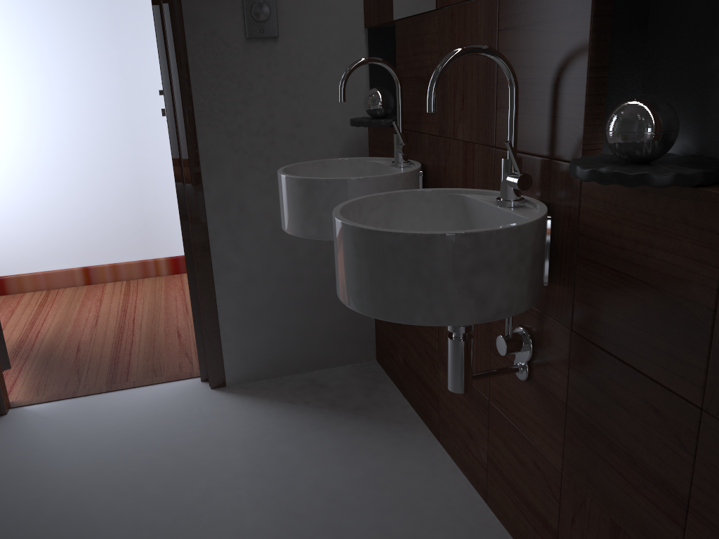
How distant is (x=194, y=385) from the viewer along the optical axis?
2.40 metres

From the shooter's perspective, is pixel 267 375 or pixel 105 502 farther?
pixel 267 375

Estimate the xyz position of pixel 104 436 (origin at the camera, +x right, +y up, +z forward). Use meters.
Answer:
(-0.85, -0.56, 2.08)

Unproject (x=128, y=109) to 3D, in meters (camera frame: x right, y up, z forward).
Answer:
(-1.29, 0.89, 3.47)

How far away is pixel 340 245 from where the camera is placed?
1163mm

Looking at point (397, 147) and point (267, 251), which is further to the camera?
point (267, 251)

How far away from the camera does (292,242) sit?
2.30m

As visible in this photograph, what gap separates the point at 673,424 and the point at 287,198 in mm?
1103

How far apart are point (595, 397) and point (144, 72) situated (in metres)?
3.10

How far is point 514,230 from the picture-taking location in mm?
1056

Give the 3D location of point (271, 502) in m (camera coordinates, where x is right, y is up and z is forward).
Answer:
(-0.24, -0.65, 1.72)

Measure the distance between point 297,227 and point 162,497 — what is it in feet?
2.81

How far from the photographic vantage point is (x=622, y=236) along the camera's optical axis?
40.4 inches

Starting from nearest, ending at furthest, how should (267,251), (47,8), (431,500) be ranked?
(431,500)
(267,251)
(47,8)

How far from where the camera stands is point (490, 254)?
105 cm

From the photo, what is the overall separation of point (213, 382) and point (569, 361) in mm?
1518

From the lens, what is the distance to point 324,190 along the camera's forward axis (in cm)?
162

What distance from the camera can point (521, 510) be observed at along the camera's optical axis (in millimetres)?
1492

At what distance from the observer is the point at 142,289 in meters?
3.53

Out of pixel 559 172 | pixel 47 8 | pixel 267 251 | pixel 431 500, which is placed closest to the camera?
pixel 559 172

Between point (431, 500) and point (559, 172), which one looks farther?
point (431, 500)

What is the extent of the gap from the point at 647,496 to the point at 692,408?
0.22m

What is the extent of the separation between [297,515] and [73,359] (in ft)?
4.85
